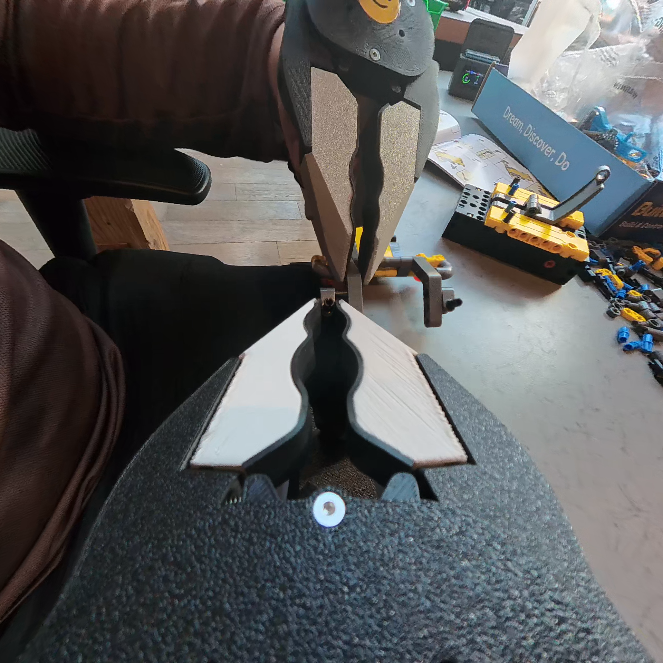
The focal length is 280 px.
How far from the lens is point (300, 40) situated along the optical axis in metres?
0.132

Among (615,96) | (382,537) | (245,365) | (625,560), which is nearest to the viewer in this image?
(382,537)

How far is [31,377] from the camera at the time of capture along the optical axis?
0.162 metres

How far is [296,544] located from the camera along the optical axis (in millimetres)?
47

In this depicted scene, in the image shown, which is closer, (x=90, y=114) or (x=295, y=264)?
(x=90, y=114)

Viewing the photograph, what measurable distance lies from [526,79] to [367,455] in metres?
0.476

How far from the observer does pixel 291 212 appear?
4.552 ft

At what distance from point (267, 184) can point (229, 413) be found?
5.491 feet

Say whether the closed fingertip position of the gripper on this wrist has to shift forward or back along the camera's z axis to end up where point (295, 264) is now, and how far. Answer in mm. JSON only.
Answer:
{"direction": "forward", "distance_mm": 215}

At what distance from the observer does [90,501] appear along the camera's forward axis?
7.11 inches

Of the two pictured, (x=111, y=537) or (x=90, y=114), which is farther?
(x=90, y=114)

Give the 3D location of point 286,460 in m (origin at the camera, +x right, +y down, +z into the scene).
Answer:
(-0.011, 0.032, 0.068)

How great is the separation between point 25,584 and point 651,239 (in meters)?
0.551

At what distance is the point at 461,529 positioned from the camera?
4.9 cm

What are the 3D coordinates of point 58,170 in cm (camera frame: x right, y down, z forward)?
(-24.2, -14.3, 24.7)

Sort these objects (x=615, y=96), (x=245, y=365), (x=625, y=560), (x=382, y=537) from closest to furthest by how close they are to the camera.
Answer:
(x=382, y=537) → (x=245, y=365) → (x=625, y=560) → (x=615, y=96)

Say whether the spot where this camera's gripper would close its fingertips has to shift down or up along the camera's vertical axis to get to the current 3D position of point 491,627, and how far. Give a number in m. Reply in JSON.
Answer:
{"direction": "down", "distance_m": 0.055}

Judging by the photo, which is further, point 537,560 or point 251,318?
point 251,318

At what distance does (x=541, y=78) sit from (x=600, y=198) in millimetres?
180

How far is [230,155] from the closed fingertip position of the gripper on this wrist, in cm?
19.6

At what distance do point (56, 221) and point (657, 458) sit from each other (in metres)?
0.543

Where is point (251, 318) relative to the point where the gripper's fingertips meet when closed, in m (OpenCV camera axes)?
(-0.088, -0.001, 0.154)

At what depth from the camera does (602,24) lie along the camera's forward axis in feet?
0.909

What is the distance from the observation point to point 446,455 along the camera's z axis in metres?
0.065

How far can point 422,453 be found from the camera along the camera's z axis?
0.215ft

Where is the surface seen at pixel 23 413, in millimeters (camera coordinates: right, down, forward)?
(-169, 45, 153)
